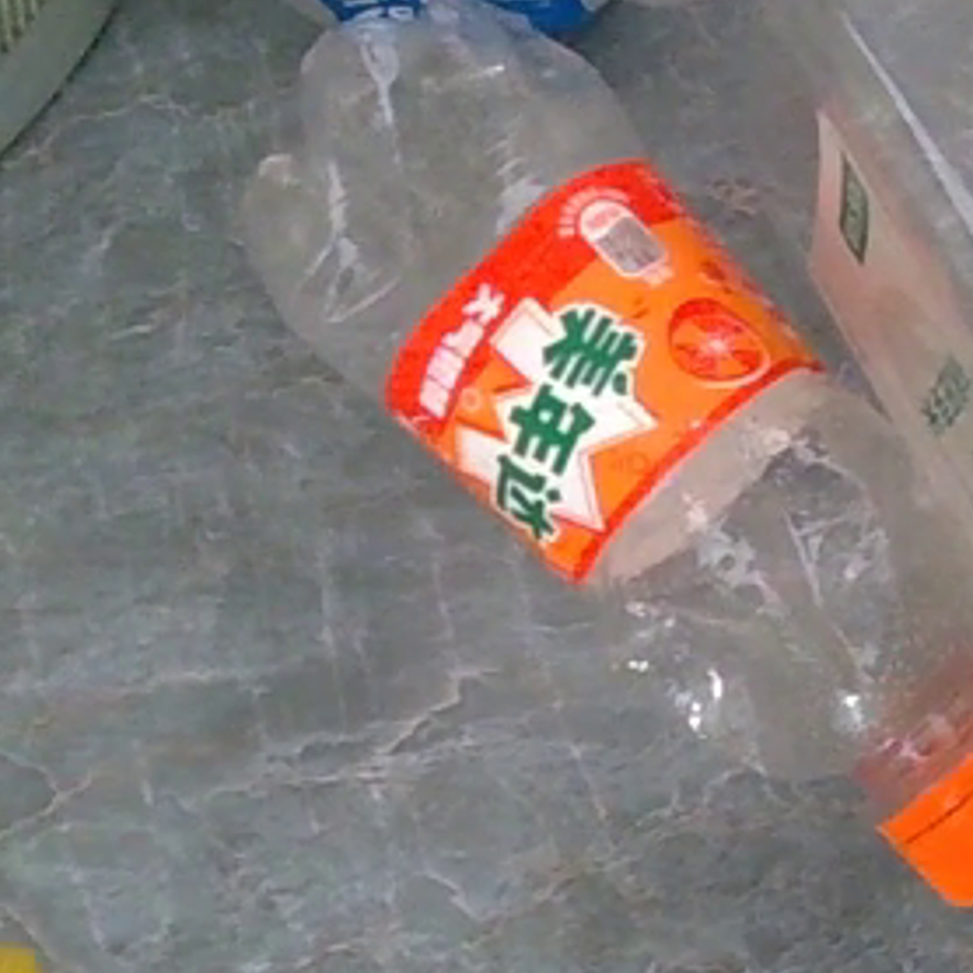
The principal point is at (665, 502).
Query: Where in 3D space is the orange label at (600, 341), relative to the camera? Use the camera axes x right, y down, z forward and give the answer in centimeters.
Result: (-0.9, -2.2, 18.5)
